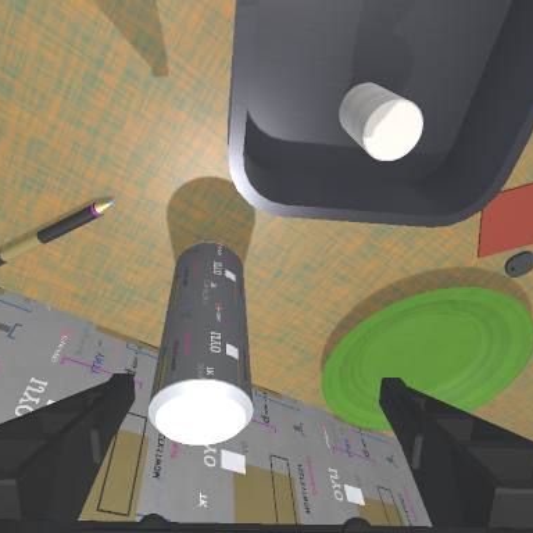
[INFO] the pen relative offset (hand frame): Left by 14.6 cm, up by 3.2 cm, forward by 14.3 cm.
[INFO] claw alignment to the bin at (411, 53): Right by 8.9 cm, up by 14.0 cm.
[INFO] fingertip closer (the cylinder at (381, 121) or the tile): The cylinder.
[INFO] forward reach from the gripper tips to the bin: 12.8 cm.
